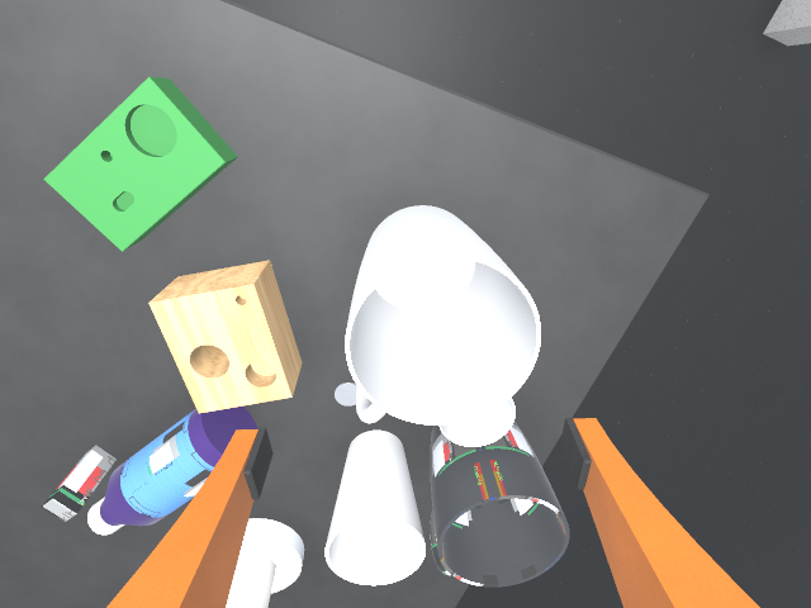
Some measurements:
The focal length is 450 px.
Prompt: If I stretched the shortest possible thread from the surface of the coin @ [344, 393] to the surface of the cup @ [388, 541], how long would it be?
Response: About 1.3 inches

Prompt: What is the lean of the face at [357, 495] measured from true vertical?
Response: About 6 deg

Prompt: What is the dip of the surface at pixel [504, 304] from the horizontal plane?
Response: About 87 deg

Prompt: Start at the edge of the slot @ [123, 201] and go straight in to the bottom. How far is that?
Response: About 0.2 inches

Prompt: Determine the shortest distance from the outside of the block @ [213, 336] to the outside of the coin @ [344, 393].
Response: About 1.4 inches

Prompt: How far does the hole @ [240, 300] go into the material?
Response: About 0.4 inches

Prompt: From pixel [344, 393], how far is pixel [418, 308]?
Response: About 4.0 inches

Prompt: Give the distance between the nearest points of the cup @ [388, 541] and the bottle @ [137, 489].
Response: About 2.9 inches

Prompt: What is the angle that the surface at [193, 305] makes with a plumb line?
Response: About 90 deg

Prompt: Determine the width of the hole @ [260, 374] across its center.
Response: About 0.9 inches

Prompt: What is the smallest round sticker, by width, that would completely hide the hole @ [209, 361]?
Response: About 1.1 inches

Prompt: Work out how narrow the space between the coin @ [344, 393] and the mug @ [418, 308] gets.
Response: About 2.2 inches

